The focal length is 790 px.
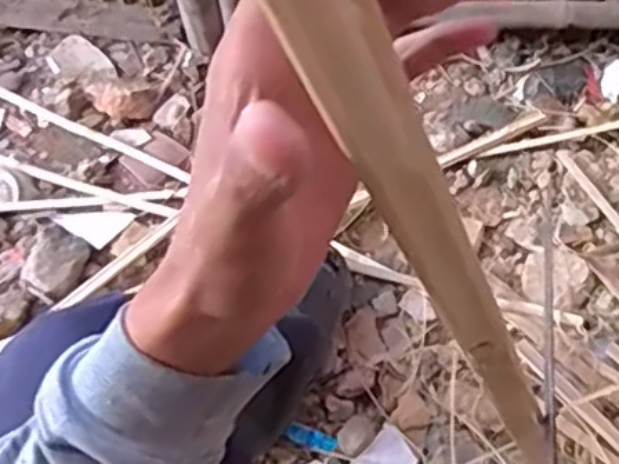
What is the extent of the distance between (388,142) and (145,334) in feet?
0.365

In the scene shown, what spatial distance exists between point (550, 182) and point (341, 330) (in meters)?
0.387

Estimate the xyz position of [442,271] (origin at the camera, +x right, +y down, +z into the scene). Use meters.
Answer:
(0.057, 0.017, 0.333)

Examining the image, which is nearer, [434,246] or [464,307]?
[434,246]

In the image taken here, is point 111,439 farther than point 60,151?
No

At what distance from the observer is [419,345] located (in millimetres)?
1040

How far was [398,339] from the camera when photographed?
1060 millimetres

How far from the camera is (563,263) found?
1.060m

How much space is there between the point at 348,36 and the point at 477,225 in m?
0.959

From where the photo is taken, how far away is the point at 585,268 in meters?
1.044

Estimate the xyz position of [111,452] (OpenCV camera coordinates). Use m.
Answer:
(-0.072, 0.081, 0.311)

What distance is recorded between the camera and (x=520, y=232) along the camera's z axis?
3.674 feet

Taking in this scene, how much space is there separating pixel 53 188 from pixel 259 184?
3.745 feet

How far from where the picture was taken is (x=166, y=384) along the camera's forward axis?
0.977 feet

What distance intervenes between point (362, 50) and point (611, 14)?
1.197m

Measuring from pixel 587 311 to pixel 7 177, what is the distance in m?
0.891

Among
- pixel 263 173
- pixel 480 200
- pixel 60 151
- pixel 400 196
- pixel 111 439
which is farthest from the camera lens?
pixel 60 151

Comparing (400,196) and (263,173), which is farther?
(400,196)

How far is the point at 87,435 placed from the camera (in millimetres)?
306

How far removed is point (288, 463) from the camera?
99.9cm

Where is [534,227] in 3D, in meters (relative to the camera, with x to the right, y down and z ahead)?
(0.329, -0.006, 1.122)

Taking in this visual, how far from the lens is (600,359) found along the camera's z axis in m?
0.984

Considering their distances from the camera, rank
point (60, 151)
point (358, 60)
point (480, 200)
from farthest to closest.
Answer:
point (60, 151), point (480, 200), point (358, 60)
